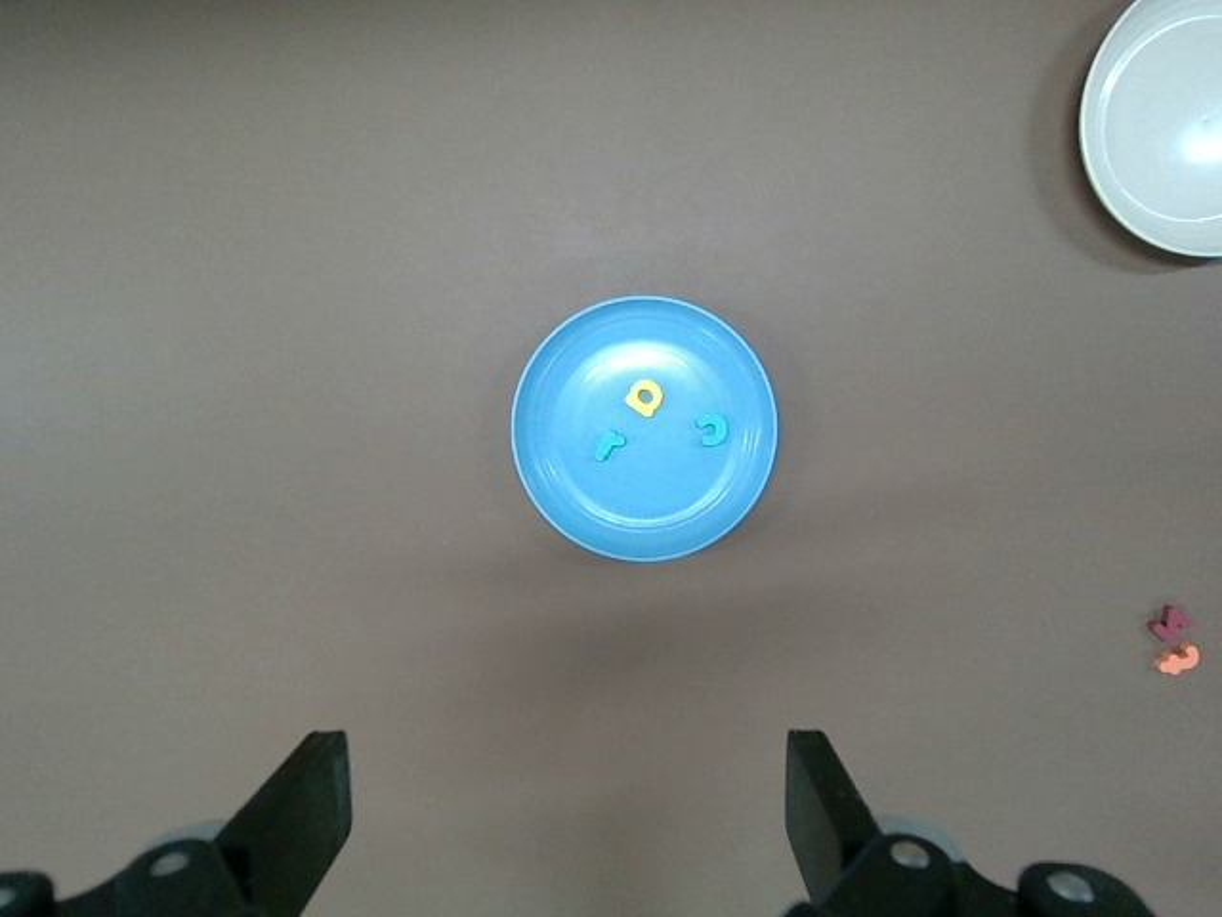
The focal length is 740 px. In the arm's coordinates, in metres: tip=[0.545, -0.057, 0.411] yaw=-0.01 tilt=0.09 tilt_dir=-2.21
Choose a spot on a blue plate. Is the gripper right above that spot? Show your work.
Blue plate: at (575, 497)
Going straight down, the gripper lands at: (631, 462)
Error right in the picture ~ -0.044 m
Error up in the picture ~ -0.025 m
Picture right, in the arm's axes = (cos(yaw), sin(yaw)) = (cos(-0.01), sin(-0.01)) = (1.000, -0.010)
Picture up, in the arm's axes = (-sin(yaw), cos(yaw)) = (0.010, 1.000)
Move = error right * picture right + error up * picture up = -0.044 * (1.000, -0.010) + (-0.025) * (0.010, 1.000) = (-0.044, -0.025) m
New position = tip + move = (0.545, -0.057) + (-0.044, -0.025) = (0.501, -0.082) m
Length of the move = sqrt((-0.044)**2 + (-0.025)**2) = 0.051 m
Lined up (within 0.02 m)? 0.051 >= 0.02, so no
